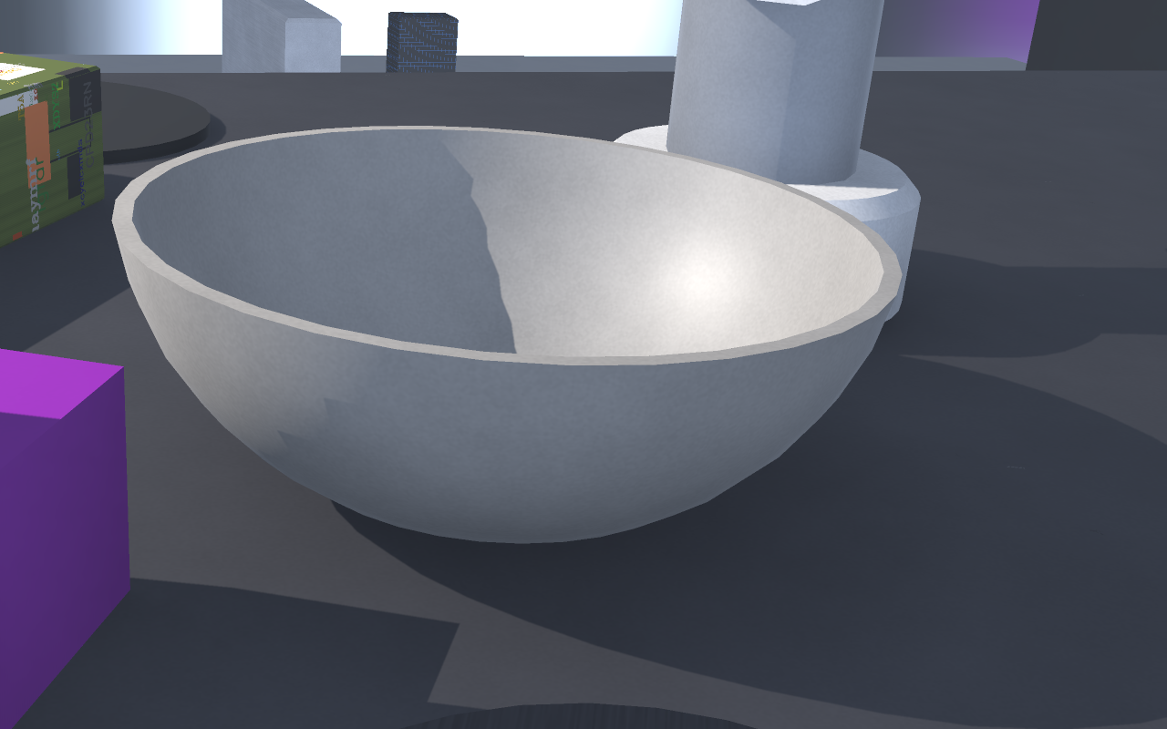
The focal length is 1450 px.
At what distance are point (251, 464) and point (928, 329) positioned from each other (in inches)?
6.98

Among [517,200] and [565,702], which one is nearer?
[565,702]

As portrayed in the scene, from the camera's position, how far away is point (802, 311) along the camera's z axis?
27.0 centimetres

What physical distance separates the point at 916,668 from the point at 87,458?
0.401 feet

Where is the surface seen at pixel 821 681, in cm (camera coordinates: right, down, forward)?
(3.4, 4.6, 20.9)

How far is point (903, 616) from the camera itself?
22.8cm

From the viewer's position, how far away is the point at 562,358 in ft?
0.621

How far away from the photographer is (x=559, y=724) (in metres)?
0.136

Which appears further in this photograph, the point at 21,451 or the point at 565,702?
the point at 565,702

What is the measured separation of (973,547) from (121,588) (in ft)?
0.464

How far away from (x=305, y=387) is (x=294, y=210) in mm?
99

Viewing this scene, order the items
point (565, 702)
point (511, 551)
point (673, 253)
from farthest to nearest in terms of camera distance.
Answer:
point (673, 253) > point (511, 551) > point (565, 702)

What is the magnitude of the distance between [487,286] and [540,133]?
0.114 ft

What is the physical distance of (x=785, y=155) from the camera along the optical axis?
1.090ft

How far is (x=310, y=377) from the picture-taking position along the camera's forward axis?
194 millimetres

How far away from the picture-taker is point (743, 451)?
0.212m

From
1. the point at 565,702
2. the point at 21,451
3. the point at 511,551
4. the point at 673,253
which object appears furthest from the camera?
the point at 673,253

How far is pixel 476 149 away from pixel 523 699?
14.1 centimetres

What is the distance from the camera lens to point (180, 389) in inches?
11.12

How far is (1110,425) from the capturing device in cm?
31.0

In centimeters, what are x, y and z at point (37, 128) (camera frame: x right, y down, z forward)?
(-13.4, -5.8, 35.4)

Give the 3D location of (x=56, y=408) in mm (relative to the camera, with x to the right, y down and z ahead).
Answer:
(-68, 6, 187)
